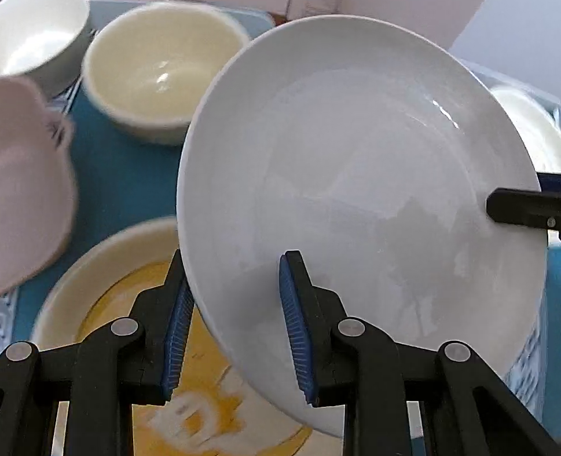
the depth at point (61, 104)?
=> It's roughly 23.4 cm from the lens.
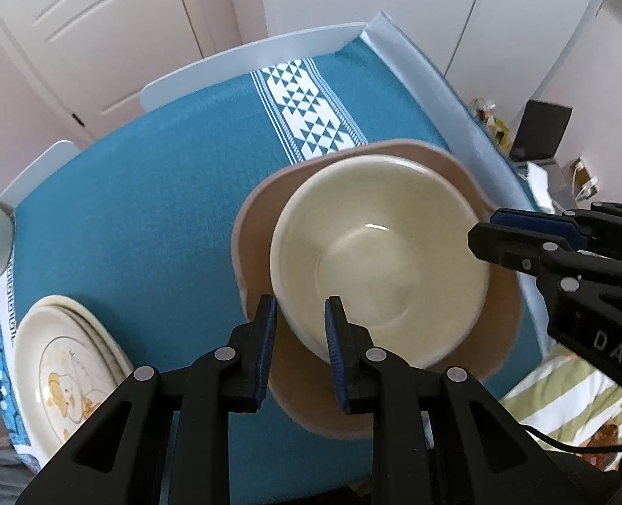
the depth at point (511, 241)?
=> It's roughly 9.0 cm from the lens.
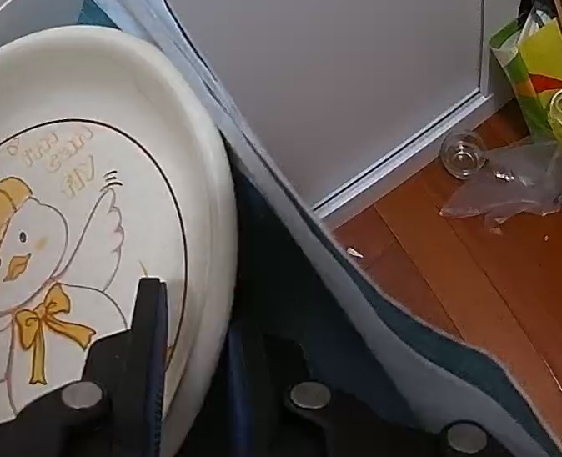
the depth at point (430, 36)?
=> It's roughly 63.6 cm from the lens.
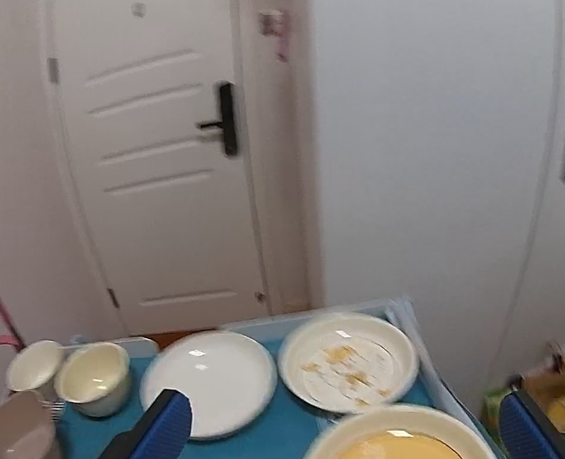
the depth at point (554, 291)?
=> It's roughly 73.8 cm from the lens.
